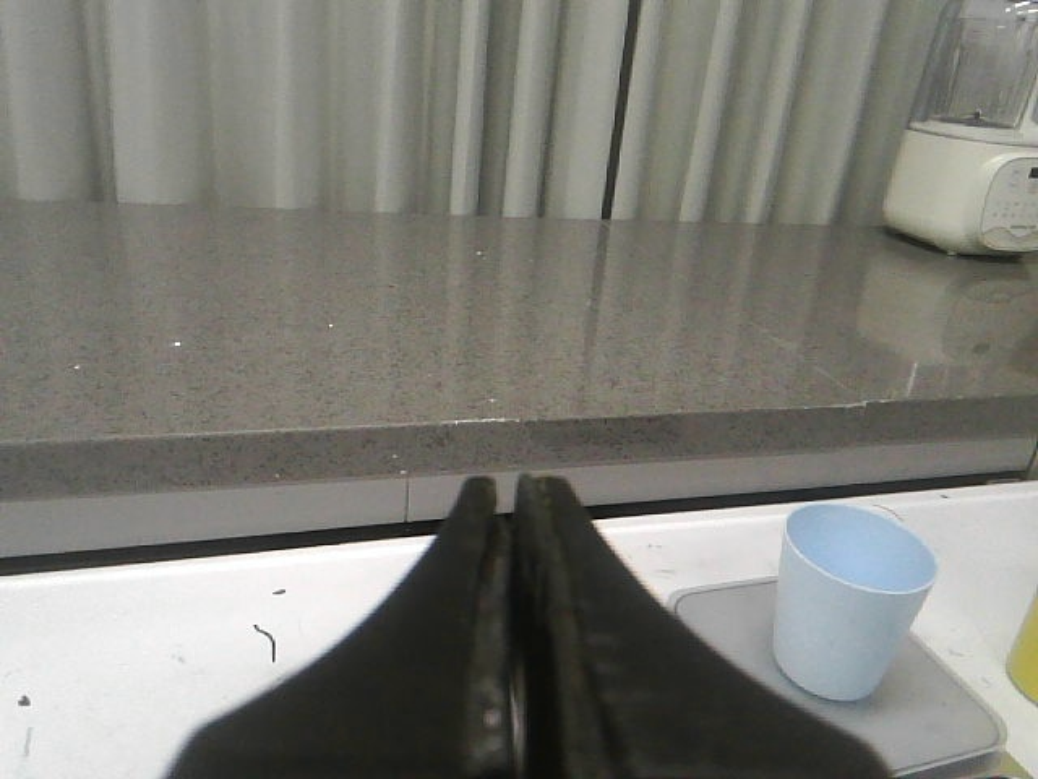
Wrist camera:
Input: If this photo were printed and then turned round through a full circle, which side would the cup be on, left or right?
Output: right
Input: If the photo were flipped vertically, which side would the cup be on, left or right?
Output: right
